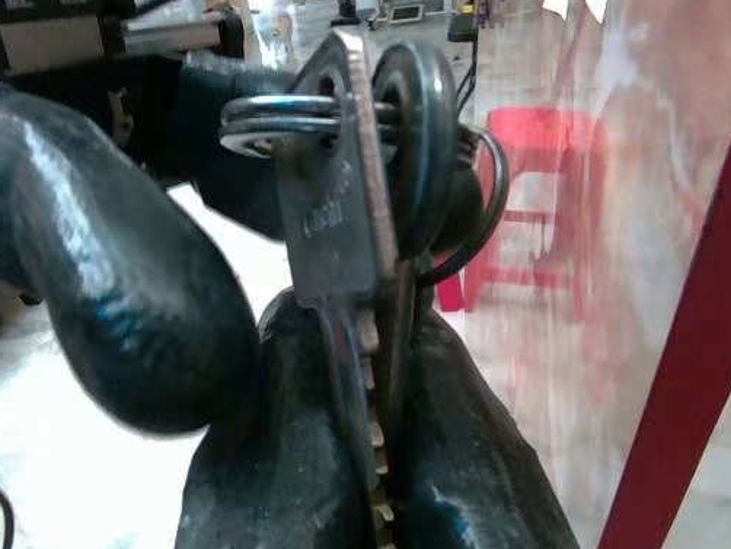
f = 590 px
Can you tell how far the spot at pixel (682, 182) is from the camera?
13.8cm

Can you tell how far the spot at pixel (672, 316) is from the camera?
14.2cm

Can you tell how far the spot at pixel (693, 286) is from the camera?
13.5cm

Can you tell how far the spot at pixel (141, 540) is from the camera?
98.9cm

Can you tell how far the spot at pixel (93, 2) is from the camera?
12.2cm

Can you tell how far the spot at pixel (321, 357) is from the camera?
6.6cm

